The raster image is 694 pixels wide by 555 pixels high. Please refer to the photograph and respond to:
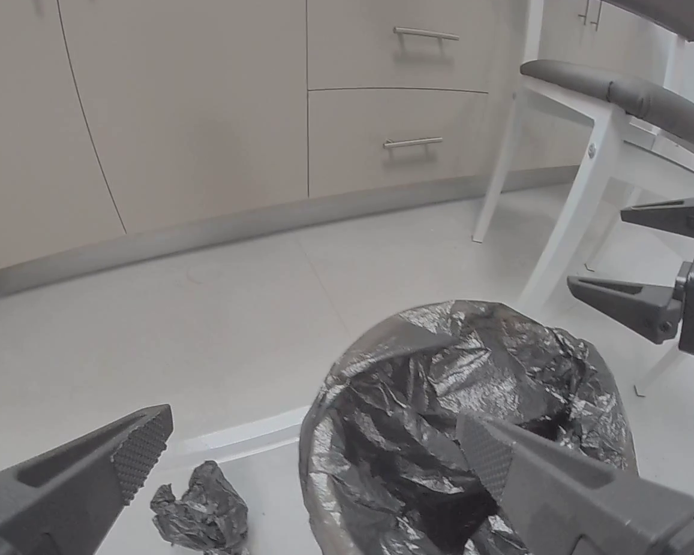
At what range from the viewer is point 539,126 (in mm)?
783

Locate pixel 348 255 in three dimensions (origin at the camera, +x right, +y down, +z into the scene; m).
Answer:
(0.003, -0.048, 0.684)

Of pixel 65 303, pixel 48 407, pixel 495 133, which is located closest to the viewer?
pixel 48 407

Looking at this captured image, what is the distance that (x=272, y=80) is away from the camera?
0.447 m

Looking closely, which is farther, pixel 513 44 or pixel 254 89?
pixel 513 44

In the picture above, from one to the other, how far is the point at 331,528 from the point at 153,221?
574 millimetres

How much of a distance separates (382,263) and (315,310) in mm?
196

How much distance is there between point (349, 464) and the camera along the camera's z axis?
16.2cm

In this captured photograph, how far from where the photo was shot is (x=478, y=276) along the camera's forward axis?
66.8cm

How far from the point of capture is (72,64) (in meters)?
0.283

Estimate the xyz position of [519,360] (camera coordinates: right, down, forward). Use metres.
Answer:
(0.136, 0.065, 0.227)

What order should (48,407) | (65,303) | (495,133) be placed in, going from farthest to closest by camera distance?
(495,133), (65,303), (48,407)

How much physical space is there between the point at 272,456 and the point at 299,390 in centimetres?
10.5

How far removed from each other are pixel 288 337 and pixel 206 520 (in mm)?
313

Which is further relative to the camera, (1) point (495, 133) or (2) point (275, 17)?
(1) point (495, 133)

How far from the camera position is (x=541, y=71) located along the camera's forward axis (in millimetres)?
370

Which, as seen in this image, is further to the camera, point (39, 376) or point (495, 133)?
point (495, 133)

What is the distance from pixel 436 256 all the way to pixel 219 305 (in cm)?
47.9

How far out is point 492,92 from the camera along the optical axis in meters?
0.640

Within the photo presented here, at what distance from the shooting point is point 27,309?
46.4 cm

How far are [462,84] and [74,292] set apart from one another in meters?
0.971

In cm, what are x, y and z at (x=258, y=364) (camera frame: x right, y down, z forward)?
(-13.7, 13.8, 46.9)

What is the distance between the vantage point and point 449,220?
2.705 feet
